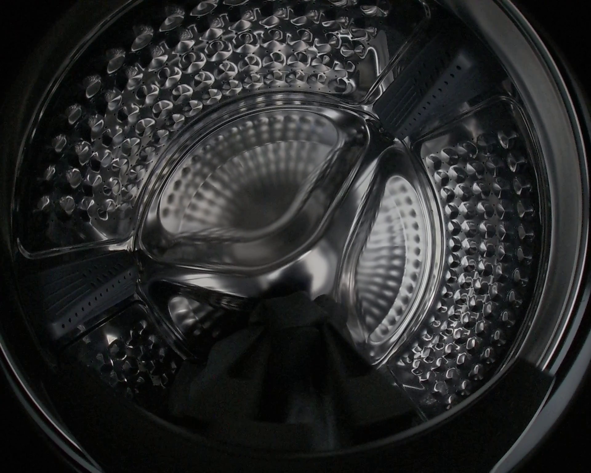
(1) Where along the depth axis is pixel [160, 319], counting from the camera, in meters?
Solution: Close to 0.190 m.
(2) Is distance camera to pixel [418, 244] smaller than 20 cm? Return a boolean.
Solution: False
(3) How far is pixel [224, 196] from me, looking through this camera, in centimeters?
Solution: It's roughly 19.7 cm from the lens.
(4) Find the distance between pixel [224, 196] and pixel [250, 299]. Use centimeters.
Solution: Around 13.4 cm.
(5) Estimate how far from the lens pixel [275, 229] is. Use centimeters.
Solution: 17.3 cm or so.
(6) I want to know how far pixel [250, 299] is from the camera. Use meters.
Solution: Estimated at 0.169 m.
